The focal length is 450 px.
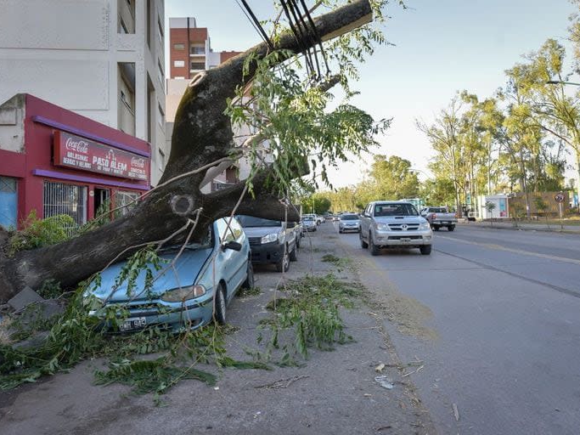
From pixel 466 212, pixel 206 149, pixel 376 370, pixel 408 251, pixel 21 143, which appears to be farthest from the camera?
pixel 466 212

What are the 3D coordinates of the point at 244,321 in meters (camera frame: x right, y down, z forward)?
(-0.63, 1.46, 6.38)

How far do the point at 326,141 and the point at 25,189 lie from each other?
401 inches

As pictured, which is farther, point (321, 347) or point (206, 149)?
point (206, 149)

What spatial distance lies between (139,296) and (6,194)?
816 centimetres

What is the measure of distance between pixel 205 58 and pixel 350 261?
178ft

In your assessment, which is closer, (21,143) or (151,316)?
(151,316)

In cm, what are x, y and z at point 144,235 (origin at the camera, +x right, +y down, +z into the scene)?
(-216, 27, 678)

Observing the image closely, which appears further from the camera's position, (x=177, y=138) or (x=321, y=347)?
(x=177, y=138)

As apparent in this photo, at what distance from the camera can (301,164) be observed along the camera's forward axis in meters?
4.55

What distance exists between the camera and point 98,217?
731 cm

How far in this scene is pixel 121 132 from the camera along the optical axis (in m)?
17.1

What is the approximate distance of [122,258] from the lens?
6834 mm

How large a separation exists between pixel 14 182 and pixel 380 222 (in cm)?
1057

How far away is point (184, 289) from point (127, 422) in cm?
214

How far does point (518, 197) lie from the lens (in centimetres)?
5716

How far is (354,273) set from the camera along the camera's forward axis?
437 inches

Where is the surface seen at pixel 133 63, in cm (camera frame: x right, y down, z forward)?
(-673, -664, 1961)

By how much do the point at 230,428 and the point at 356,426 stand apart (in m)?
0.90

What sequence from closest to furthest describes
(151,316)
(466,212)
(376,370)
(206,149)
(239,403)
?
(239,403), (376,370), (151,316), (206,149), (466,212)

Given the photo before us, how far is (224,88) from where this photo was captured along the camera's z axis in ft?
22.1

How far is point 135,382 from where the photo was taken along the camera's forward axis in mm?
4149

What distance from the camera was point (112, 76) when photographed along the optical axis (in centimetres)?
1883
